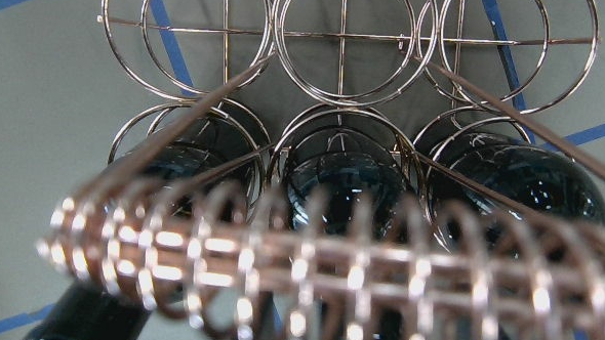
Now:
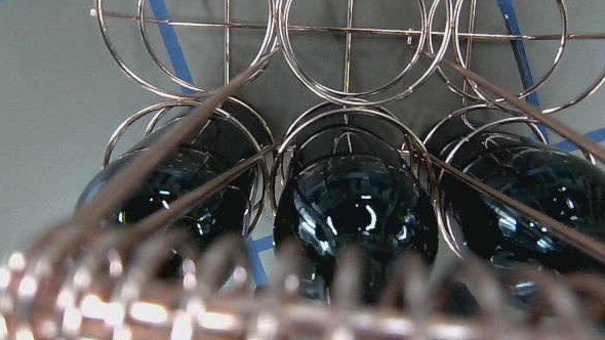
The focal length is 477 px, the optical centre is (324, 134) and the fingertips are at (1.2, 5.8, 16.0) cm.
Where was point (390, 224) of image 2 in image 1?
[378, 215]
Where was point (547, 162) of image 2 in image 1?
[526, 158]
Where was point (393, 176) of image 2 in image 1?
[382, 172]
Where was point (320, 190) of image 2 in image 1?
[313, 184]
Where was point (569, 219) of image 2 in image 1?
[544, 208]
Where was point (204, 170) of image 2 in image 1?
[204, 166]
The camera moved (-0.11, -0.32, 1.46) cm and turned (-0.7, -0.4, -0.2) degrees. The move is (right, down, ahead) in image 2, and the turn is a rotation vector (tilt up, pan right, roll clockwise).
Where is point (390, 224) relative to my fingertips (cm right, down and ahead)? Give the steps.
In image 1: (378, 215)
Lens distortion: small
With the camera's turn undone = (378, 215) rotated by (0.7, 0.4, 0.2) degrees = (381, 209)
Disparity in y = 209 - 224 = -15 px
Pixels from centre = 209 - 134 = 75 px
Depth = (focal length * move down - pixels from centre * move ahead) / disparity = (477 * (-0.32) - 75 * 1.46) / (-15) = (-152.64 - 109.5) / (-15) = -262.14 / (-15) = 17.5 cm
Right of the camera = (x - centre x) * depth / focal length = (390 - 324) * 17.5 / 477 = 2.4 cm
Down from the camera = (y - centre y) * depth / focal length = (224 - 134) * 17.5 / 477 = 3.3 cm
From the fingertips = (right, down, depth) - fingertips = (2.4, 3.3, 17.5) - (1.2, 5.8, 16.0) = (1.2, -2.5, 1.5) cm
Between the fingers? no
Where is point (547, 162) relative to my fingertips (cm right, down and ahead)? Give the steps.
In image 1: (526, 158)
Lens distortion: small
With the camera's turn undone = (526, 158) rotated by (0.7, 0.4, 0.2) degrees = (530, 153)
Disparity in x = 530 - 547 = -17 px
Pixels from centre = 530 - 324 = 206 px
Depth = (focal length * move right - pixels from centre * move ahead) / disparity = (477 * (-0.11) - 206 * 1.46) / (-17) = (-52.47 - 300.76) / (-17) = -353.23 / (-17) = 20.8 cm
Right of the camera = (x - centre x) * depth / focal length = (547 - 324) * 20.8 / 477 = 9.7 cm
Down from the camera = (y - centre y) * depth / focal length = (162 - 134) * 20.8 / 477 = 1.2 cm
From the fingertips = (right, down, depth) - fingertips = (9.7, 1.2, 20.8) - (1.2, 5.8, 16.0) = (8.5, -4.6, 4.8) cm
Between the fingers? no
